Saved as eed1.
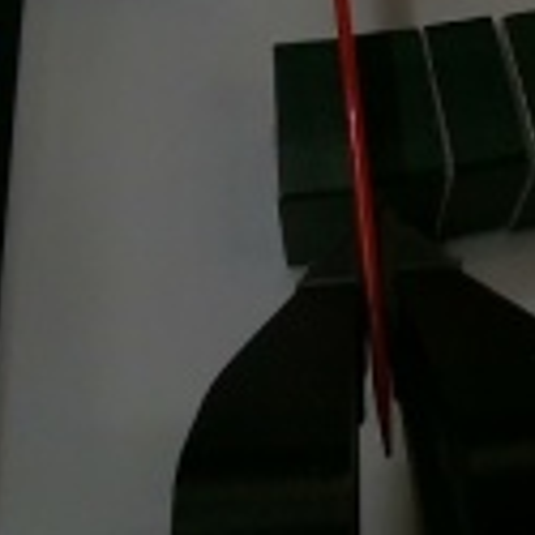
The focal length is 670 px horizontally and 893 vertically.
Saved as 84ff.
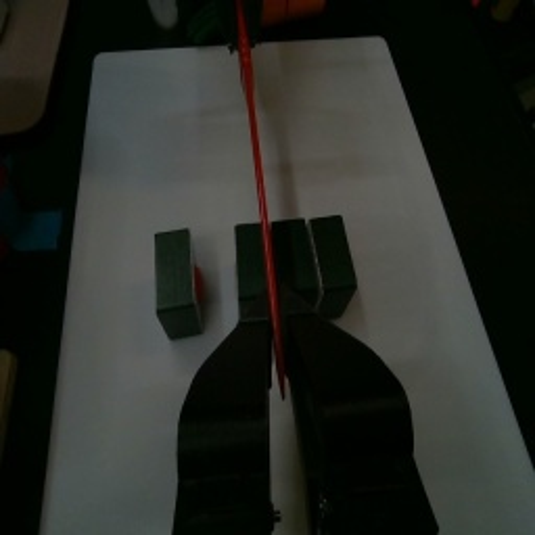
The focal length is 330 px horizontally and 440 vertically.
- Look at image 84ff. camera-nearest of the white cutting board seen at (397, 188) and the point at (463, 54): the white cutting board seen at (397, 188)
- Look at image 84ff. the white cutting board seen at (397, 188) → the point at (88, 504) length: 23.9 centimeters
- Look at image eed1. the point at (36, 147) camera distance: 21.6 centimeters
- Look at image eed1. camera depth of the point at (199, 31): 22.6 centimeters
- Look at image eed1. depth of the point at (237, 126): 21.5 centimeters
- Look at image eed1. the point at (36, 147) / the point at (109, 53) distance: 3.3 centimeters
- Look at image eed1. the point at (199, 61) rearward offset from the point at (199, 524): 14.9 centimeters
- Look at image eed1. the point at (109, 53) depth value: 22.8 centimeters
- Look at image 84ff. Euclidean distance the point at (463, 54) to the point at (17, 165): 35.7 centimeters
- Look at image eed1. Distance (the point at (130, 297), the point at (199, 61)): 6.4 centimeters
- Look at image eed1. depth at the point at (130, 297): 20.1 centimeters
